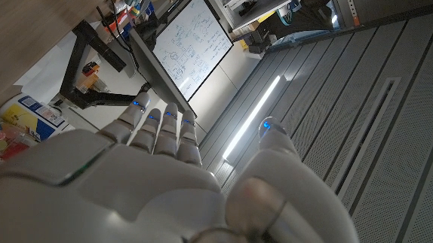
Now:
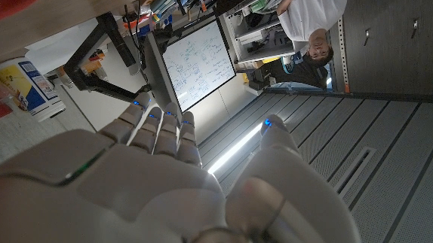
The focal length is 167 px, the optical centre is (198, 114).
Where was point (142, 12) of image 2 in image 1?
[118, 10]
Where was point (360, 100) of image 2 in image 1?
[373, 29]
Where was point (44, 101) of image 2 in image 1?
[54, 129]
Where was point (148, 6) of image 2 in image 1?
[123, 0]
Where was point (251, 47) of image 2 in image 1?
[242, 9]
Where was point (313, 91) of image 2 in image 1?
[319, 36]
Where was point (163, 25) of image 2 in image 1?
[146, 17]
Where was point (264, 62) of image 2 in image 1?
[260, 22]
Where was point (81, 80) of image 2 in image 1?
[80, 99]
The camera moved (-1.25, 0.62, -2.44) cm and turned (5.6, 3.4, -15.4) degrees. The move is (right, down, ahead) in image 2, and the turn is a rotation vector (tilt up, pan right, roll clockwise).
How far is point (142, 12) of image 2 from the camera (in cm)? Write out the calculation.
Match in image 1: (118, 10)
Lens distortion: small, but non-square pixels can throw off triangulation
Depth ≈ 68.0 cm
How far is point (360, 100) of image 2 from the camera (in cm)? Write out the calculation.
Match in image 1: (373, 29)
Lens distortion: small, but non-square pixels can throw off triangulation
Depth ≈ 205.9 cm
